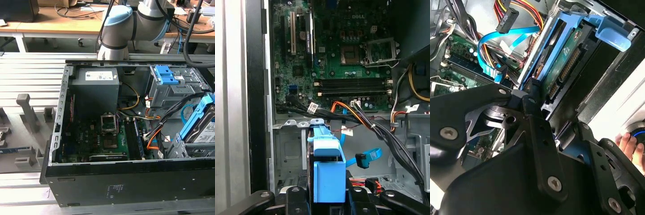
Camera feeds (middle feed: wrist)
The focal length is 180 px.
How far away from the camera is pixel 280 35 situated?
1.203 feet

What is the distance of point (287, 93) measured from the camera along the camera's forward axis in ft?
1.187

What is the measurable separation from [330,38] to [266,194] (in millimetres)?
339

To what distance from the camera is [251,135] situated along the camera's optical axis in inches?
7.96

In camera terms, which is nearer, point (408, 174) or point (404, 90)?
point (408, 174)

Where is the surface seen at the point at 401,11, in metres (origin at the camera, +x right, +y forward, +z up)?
(0.151, 0.348, 0.184)

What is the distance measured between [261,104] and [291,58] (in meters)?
0.189

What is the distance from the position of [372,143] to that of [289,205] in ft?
1.071

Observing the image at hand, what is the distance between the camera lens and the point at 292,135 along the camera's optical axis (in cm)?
37.4

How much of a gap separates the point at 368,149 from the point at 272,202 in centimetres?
31.9

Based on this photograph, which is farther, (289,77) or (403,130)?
(289,77)

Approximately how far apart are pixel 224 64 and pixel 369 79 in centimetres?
31.2

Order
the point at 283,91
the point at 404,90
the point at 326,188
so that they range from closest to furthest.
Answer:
1. the point at 326,188
2. the point at 283,91
3. the point at 404,90

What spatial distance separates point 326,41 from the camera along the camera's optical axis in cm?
37.6

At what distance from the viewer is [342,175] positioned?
111 mm

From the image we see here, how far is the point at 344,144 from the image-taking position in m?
0.387

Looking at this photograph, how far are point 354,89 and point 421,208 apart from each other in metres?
0.283

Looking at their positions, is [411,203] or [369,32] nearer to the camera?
[411,203]

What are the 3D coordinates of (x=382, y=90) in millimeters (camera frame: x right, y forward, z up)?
(121, 369, 35)

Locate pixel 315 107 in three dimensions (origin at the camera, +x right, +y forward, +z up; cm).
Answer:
(-1.3, 29.7, 0.0)

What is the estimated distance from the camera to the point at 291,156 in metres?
0.372

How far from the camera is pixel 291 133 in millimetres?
374

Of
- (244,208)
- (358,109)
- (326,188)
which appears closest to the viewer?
(244,208)
